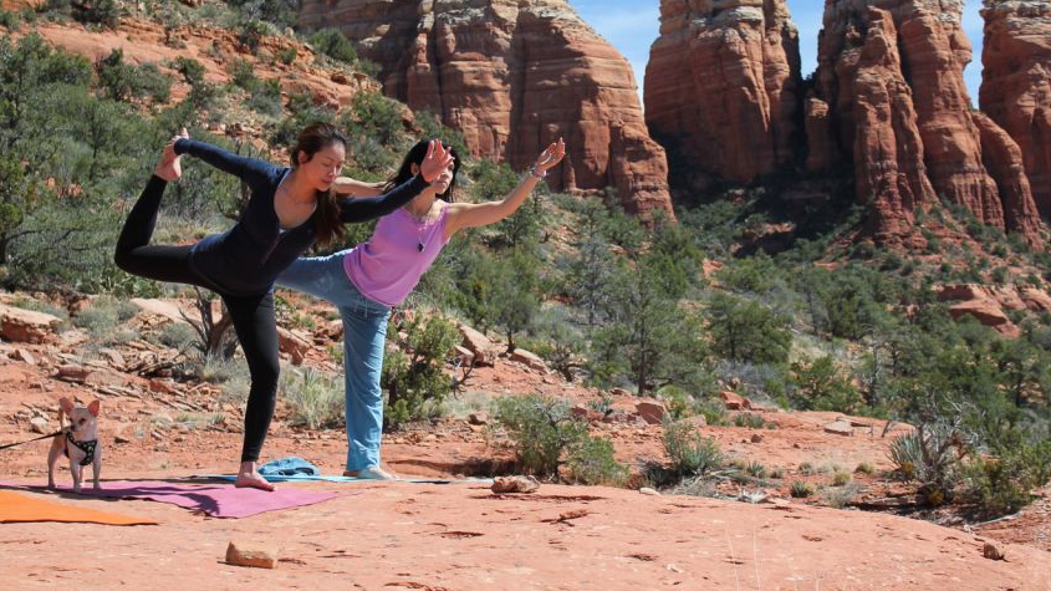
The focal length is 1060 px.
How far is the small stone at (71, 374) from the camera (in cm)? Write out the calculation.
Edge pixels: (56, 368), (91, 374)
Real span ≈ 27.7 cm
Apparent span = √((91 − 56)² + (374 − 368)²) = 36 px
Distance from the camera = focal length × real span ÷ apparent span = 1060 × 27.7 ÷ 36 = 815.6 cm
